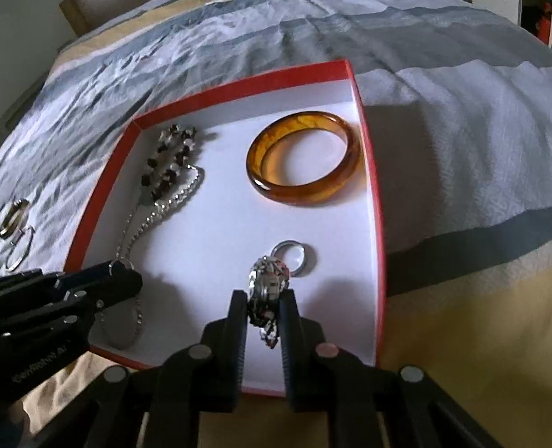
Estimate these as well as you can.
Between the spot at pixel (54, 355) and the spot at pixel (58, 112), the one that comes first in depth is the spot at pixel (54, 355).
Of the spot at pixel (359, 239) and the spot at pixel (107, 138), the camera is closer to the spot at pixel (359, 239).
The real-world distance between the spot at pixel (425, 380) and the spot at pixel (58, 112) is approximately 85.4cm.
The camera is separated from the spot at pixel (304, 445) by 9.6cm.
From where the picture was taken, the spot at pixel (425, 380) is about 6.1cm away.
The distance between the lens and the spot at pixel (388, 169) is 16.3cm.
The spot at pixel (107, 138) and the spot at pixel (54, 355) are 31.7cm apart.
